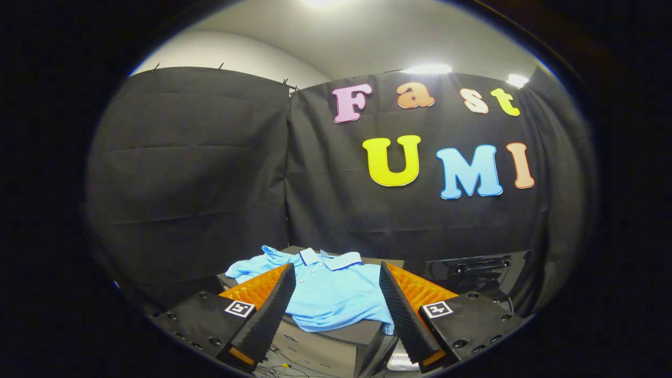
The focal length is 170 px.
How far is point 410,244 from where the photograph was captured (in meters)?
0.840

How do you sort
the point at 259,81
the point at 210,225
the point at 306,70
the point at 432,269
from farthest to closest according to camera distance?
1. the point at 306,70
2. the point at 259,81
3. the point at 210,225
4. the point at 432,269

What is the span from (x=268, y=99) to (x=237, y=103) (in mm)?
250

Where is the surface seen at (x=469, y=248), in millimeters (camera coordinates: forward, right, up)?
(676, 708, -352)

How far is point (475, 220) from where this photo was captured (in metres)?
0.677

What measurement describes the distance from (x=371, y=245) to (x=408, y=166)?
541mm

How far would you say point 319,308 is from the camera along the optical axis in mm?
205

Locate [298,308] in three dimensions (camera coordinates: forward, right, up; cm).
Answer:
(20.3, -6.0, -20.8)

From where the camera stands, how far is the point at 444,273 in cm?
33.9

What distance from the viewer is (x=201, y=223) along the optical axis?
0.617 meters

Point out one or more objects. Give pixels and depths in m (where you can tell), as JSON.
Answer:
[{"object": "shirt", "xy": [322, 291], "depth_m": 0.254}, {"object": "box", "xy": [344, 339]}]

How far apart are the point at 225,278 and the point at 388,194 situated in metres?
0.848

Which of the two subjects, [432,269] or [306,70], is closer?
[432,269]

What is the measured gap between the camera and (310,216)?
0.989 meters

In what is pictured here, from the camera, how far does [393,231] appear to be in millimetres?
885

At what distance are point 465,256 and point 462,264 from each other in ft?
1.838

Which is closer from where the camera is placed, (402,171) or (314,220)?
(402,171)

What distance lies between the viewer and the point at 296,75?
1.522 m
